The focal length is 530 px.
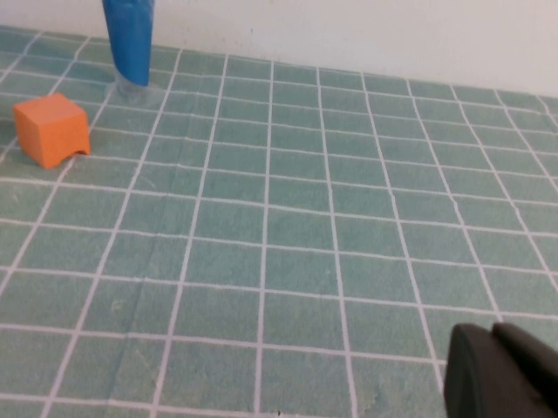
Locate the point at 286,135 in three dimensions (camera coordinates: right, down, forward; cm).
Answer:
(1.3, -7.1, 46.8)

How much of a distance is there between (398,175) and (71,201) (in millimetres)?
258

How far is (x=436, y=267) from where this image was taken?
36.4 centimetres

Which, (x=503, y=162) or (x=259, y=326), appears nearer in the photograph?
(x=259, y=326)

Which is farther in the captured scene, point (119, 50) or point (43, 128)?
point (119, 50)

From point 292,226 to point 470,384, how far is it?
0.927ft

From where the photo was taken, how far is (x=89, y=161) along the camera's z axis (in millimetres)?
398

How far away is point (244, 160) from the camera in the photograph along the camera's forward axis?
1.406 feet

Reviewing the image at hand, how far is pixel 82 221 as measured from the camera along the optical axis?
34.8cm

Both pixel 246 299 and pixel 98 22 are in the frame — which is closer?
pixel 246 299

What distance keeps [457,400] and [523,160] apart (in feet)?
1.439

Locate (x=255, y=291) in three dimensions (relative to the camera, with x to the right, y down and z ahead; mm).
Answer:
(-10, 47, 323)

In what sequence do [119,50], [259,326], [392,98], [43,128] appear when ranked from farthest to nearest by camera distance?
[392,98] > [119,50] > [43,128] > [259,326]

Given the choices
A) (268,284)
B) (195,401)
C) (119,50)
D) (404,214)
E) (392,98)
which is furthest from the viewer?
(392,98)

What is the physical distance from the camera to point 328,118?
0.500m

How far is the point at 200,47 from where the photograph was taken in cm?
57.4

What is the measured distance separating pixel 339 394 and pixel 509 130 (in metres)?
0.370

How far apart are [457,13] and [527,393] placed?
1.751ft

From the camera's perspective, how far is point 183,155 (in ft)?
1.384

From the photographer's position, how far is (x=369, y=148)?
47.0 centimetres

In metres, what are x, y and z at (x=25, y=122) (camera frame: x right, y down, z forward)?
(-0.171, -0.065, 0.368)

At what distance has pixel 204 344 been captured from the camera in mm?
289

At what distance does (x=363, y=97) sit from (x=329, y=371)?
334 millimetres
